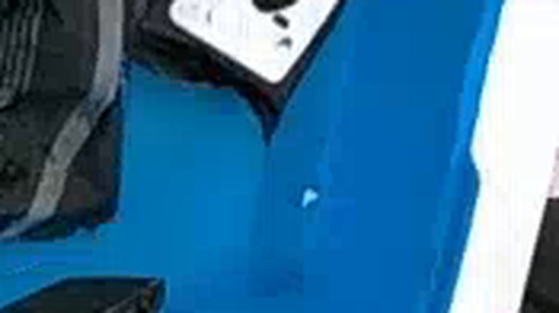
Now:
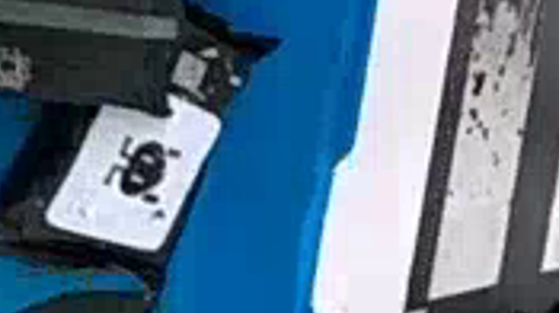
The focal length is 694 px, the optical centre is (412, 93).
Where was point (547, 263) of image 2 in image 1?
out of view
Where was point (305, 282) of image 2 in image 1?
[466, 123]
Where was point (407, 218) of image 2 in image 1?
out of view
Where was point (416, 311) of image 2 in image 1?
hidden
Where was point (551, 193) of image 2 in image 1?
out of view
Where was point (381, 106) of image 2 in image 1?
out of view
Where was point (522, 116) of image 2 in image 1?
out of view
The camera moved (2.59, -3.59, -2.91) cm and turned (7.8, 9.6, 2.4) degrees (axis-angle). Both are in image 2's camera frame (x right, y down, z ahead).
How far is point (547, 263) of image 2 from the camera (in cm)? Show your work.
Same point in image 1: out of view, so can't triangulate
Estimated depth ~ 256.9 cm
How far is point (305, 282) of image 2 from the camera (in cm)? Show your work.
Same point in image 1: (466, 123)
Lens distortion: small
Corrected for the turn = (466, 123) rotated by (-7.8, -9.6, -2.4) degrees = (352, 219)
Shift in y = 219 - 282 = -63 px
Pixels from centre = 219 - 93 = 126 px
Depth = (focal length * move down - pixels from centre * move ahead) / shift = (694 * (-3.59) - 126 * (-2.91)) / (-63) = (-2491.46 - (-366.66)) / (-63) = -2124.8 / (-63) = 33.7 cm
